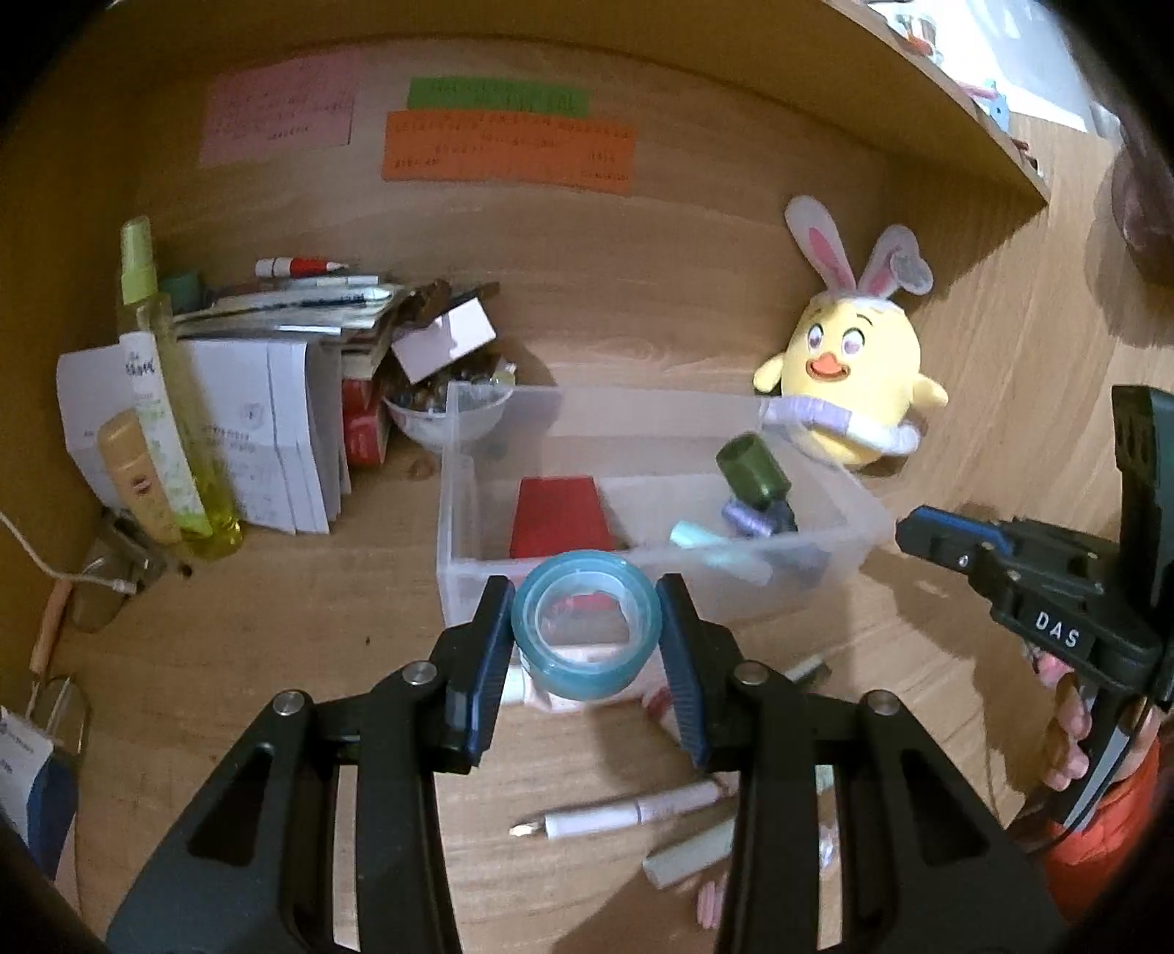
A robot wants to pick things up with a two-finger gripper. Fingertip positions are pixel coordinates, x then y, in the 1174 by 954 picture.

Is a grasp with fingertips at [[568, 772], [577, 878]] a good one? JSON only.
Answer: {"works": true}

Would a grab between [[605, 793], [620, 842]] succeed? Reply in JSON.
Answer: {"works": true}

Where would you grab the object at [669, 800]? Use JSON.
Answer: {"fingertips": [[619, 784], [627, 849]]}

